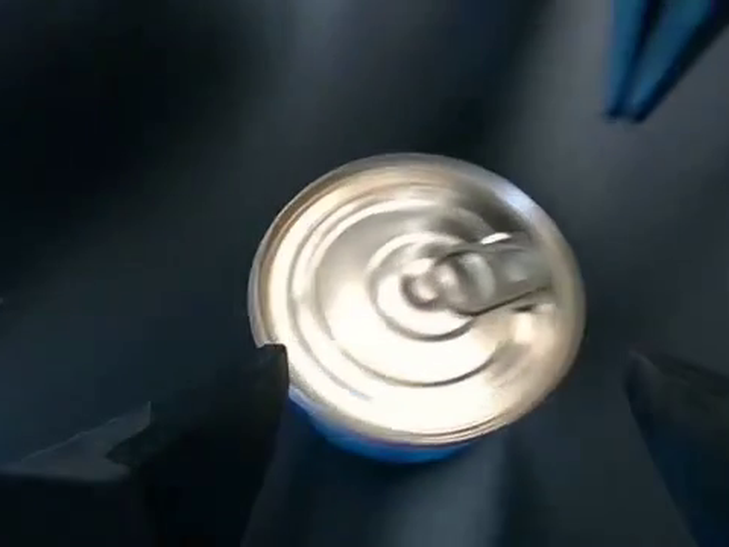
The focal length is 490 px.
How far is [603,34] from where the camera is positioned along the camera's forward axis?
255 mm

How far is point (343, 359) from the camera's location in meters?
0.122

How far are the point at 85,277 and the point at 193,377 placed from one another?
0.178ft

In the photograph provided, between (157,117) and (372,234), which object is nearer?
(372,234)

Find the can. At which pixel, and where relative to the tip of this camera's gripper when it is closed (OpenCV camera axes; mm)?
(416, 304), offset (-7, -12, 20)

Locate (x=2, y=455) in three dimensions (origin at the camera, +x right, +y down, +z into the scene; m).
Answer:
(-0.101, 0.051, 0.148)

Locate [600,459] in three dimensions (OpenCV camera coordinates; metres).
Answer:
(0.074, 0.058, 0.146)

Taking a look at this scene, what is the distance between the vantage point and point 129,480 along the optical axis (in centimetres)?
5.9

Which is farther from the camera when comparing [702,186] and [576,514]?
[702,186]

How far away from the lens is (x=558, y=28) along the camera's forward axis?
256 millimetres

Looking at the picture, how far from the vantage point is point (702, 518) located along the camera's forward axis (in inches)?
3.01

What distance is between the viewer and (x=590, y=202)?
0.646ft

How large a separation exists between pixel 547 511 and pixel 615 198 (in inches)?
5.10

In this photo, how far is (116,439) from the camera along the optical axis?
67 mm

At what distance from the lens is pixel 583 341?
0.544ft

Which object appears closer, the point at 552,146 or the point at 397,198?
the point at 397,198

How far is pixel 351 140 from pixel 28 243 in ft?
0.405
